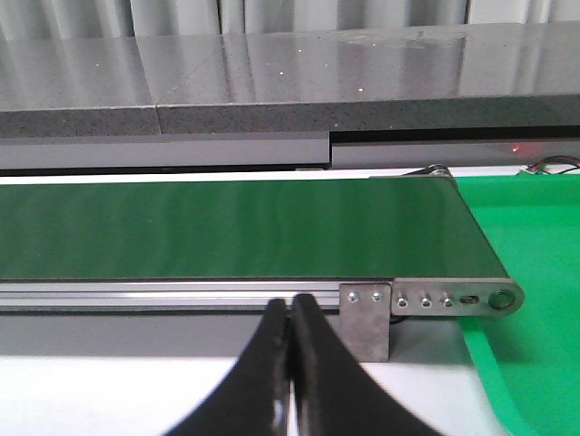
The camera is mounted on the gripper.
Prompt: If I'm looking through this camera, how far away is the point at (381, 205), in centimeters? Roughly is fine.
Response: Approx. 38 cm.

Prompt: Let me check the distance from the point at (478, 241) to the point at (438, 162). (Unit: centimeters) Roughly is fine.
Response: Approx. 30 cm.

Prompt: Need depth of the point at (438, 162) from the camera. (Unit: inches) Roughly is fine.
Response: Approx. 24 in.

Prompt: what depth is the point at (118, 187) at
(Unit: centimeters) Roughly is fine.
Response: Approx. 43 cm.

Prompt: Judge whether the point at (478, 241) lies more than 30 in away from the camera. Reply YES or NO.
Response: NO.

